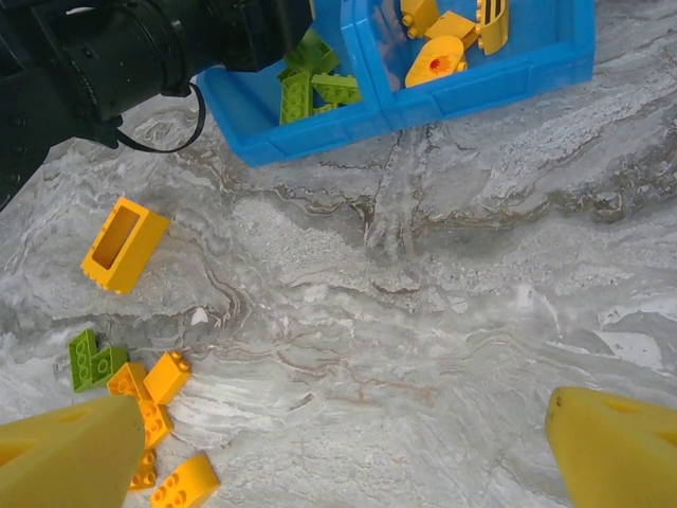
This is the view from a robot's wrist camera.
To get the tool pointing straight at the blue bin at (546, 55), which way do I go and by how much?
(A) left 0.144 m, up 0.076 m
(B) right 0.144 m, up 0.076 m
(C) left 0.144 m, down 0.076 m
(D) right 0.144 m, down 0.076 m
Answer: B
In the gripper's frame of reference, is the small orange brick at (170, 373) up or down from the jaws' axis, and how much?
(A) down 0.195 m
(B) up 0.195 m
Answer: A
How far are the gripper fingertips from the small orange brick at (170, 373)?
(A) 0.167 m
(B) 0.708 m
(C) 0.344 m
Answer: C
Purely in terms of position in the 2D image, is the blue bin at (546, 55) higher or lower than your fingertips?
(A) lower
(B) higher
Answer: B
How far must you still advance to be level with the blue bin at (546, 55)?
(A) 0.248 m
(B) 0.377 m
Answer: A
